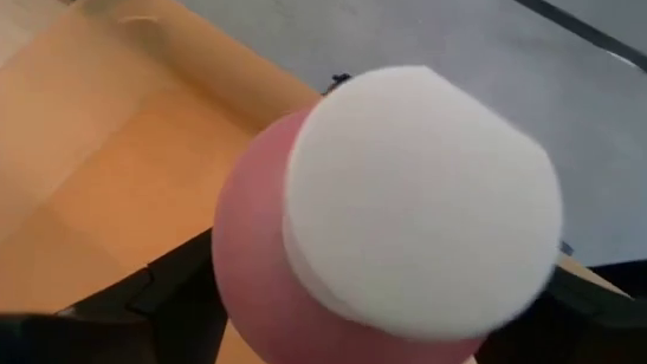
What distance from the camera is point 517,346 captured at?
7.5cm

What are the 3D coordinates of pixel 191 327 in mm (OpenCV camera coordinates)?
(-25, 27, 72)

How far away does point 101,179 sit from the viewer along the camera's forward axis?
0.194 m

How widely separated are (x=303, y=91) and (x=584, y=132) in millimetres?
1347

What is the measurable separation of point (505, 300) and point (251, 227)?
40 mm

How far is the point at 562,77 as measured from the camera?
1297 mm

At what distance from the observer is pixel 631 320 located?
59mm

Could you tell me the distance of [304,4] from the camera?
1.264 meters

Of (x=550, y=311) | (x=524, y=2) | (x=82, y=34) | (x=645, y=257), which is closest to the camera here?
(x=550, y=311)

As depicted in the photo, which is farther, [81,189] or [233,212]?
[81,189]

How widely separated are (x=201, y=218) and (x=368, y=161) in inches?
6.15

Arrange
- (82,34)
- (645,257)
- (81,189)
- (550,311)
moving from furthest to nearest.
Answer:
(645,257) → (82,34) → (81,189) → (550,311)

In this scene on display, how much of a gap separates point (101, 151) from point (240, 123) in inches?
2.95

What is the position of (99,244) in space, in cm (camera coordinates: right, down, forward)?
(-11.0, 3.1, 18.5)

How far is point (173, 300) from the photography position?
6.4 cm

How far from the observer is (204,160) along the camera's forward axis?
8.00 inches

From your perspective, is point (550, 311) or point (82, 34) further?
point (82, 34)

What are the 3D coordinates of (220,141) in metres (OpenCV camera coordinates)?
(-0.056, -0.022, 0.207)

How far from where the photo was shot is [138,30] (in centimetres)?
19.6

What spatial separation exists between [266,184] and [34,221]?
0.582ft

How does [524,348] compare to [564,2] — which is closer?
[524,348]

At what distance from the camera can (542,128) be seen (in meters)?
1.232
